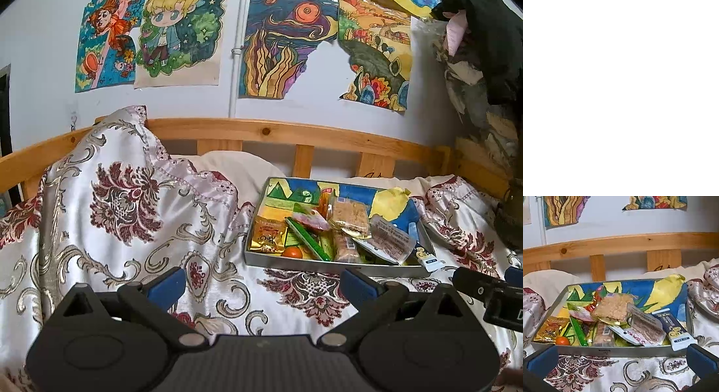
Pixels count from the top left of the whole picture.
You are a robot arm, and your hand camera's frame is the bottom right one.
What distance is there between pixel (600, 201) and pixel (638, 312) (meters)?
Approximately 0.448 m.
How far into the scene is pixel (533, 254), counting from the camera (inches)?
Its depth is about 24.7 in.
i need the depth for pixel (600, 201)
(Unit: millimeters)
Roughly 636 mm.
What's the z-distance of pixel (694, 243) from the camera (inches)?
The depth is 24.4 in.
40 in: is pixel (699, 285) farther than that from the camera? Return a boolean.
False
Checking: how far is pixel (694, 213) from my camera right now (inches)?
Somewhere near 25.4 in.
